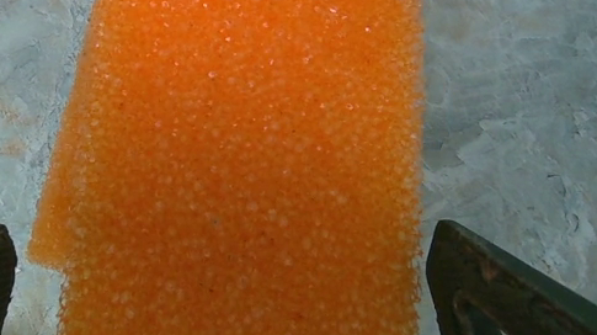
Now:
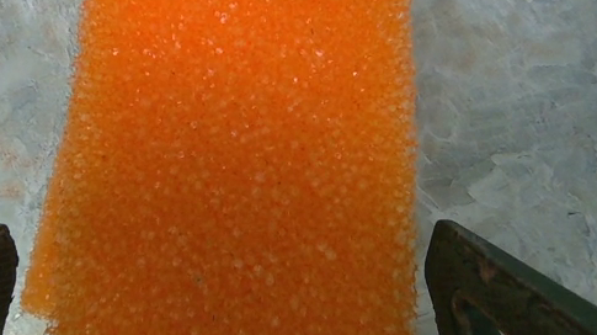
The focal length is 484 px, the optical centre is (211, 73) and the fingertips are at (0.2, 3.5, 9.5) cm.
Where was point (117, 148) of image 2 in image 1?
[135, 96]
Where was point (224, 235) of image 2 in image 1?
[240, 181]
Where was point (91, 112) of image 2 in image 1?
[109, 61]
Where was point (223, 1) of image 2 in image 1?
out of view
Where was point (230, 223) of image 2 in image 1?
[246, 169]
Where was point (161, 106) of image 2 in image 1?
[179, 57]
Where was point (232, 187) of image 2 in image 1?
[247, 135]
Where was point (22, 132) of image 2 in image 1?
[24, 91]
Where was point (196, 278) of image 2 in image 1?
[212, 221]
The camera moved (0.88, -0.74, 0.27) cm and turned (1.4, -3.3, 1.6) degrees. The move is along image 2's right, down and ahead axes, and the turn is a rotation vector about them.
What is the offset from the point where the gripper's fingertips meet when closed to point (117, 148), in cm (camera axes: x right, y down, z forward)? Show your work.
In image 1: (135, 96)
Lens distortion: small
Without the rotation = (135, 96) rotated by (-1.4, 3.3, -1.6) degrees = (164, 109)
Disparity in x = 164 - 117 = 47 px
Pixels from centre = 164 - 211 = -47 px
Depth = (focal length * move right - pixels from centre * move ahead) / disparity = (484 * 0.88 - (-47) * 0.27) / 47 = (425.92 - (-12.69)) / 47 = 438.61 / 47 = 9.3 cm
Right of the camera = (x - centre x) * depth / focal length = (117 - 211) * 9.3 / 484 = -1.8 cm
Down from the camera = (y - centre y) * depth / focal length = (148 - 73) * 9.3 / 484 = 1.4 cm
From the fingertips = (right, down, depth) - fingertips = (-1.8, 1.4, 9.3) - (0.2, 3.5, 9.5) = (-2.0, -2.1, -0.2) cm
If I closed now, would that point be between the fingertips? no
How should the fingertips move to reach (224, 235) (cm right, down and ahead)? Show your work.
In image 1: (240, 181)
Lens distortion: small
Without the rotation = (240, 181) rotated by (-1.4, 3.3, -1.6) degrees = (272, 193)
Disparity in x = 272 - 224 = 48 px
Pixels from centre = 272 - 211 = 61 px
Depth = (focal length * move right - pixels from centre * move ahead) / disparity = (484 * 0.88 - 61 * 0.27) / 48 = (425.92 - 16.47) / 48 = 409.45 / 48 = 8.5 cm
Right of the camera = (x - centre x) * depth / focal length = (224 - 211) * 8.5 / 484 = 0.2 cm
Down from the camera = (y - centre y) * depth / focal length = (235 - 73) * 8.5 / 484 = 2.8 cm
From the fingertips = (right, down, depth) - fingertips = (0.2, 2.8, 8.5) - (0.2, 3.5, 9.5) = (0.0, -0.7, -1.0) cm
If I closed now, would that point be between the fingertips? yes
